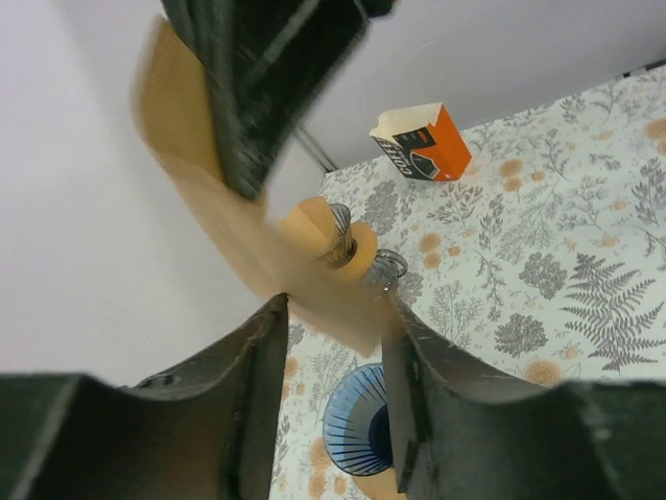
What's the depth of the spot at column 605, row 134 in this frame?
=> The spot at column 605, row 134 is at a depth of 599 mm.
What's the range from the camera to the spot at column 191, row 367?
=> Looking through the camera, the spot at column 191, row 367 is about 83 mm away.
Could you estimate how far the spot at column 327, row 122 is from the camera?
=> The spot at column 327, row 122 has a depth from the camera of 973 mm.
